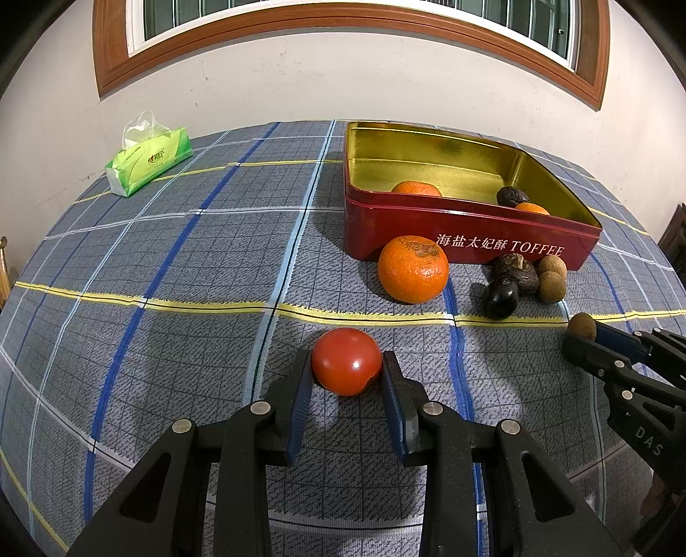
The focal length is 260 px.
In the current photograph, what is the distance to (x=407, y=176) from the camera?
262mm

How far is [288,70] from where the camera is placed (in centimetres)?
43.9

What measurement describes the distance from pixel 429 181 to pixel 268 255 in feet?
0.62

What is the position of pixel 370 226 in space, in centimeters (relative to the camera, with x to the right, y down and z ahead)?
(1.6, -3.8, 15.6)

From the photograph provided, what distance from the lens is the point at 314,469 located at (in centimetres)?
9.5

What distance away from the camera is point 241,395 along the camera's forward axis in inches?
4.58

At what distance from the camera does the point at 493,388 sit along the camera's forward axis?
117mm

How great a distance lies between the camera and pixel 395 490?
88mm

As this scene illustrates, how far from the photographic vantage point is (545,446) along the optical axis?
0.09 m

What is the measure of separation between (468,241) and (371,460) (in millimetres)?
144

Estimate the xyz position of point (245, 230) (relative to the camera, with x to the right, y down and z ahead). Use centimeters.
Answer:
(-7.9, -4.8, 20.0)

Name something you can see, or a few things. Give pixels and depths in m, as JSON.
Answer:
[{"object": "cloth", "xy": [171, 266], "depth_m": 0.174}, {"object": "red tomato", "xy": [346, 367], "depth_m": 0.103}]

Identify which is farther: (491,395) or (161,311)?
(161,311)

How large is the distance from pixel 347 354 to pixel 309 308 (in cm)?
5.3

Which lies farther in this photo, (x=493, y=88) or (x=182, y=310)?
(x=493, y=88)

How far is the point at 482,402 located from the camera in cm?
11.2

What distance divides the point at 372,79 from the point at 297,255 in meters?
0.56

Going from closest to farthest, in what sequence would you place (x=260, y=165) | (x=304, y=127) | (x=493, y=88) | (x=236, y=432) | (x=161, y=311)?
(x=236, y=432) < (x=161, y=311) < (x=260, y=165) < (x=304, y=127) < (x=493, y=88)
